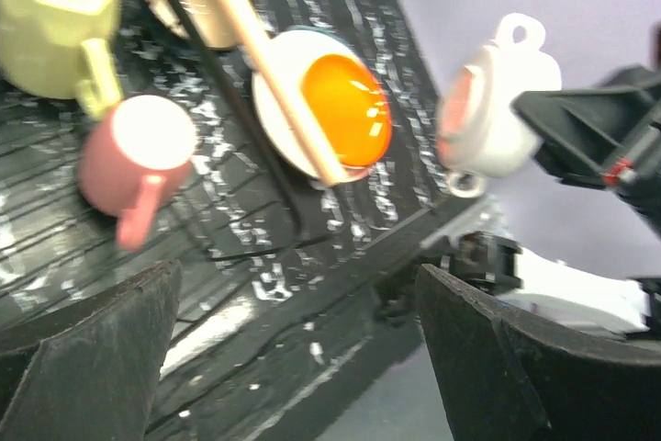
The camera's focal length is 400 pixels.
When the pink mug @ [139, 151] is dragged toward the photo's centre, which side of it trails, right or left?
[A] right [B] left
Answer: B
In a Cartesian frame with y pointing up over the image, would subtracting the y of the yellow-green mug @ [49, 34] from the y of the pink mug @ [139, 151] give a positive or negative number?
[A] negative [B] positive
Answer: A
